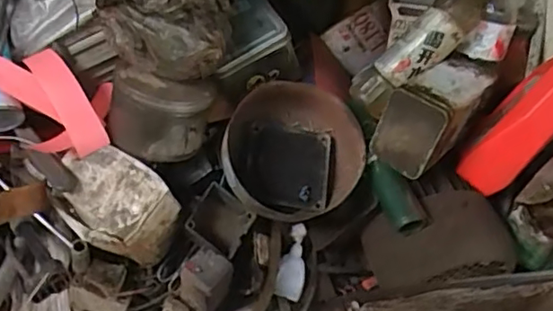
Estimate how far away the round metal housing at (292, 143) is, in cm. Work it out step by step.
Opposite edges: (220, 151), (366, 151)
Real size ≈ 18.8 cm
Size in the image = 366 - 220 = 146 px
Focal length ≈ 580 px
Distance from the camera = focal length × real size / size in the image = 580 × 18.8 / 146 = 74.7 cm
